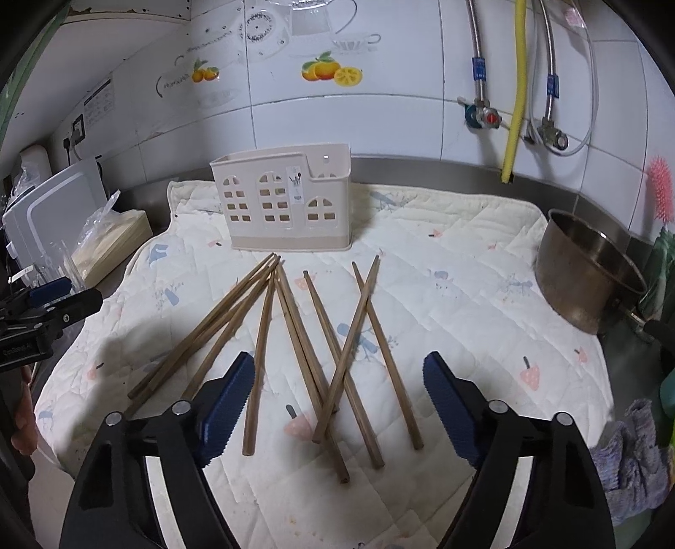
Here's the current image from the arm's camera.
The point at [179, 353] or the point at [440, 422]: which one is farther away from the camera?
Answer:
The point at [179, 353].
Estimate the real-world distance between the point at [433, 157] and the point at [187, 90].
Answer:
49.1 cm.
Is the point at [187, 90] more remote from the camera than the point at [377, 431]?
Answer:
Yes.
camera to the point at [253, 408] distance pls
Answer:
18.3 cm.
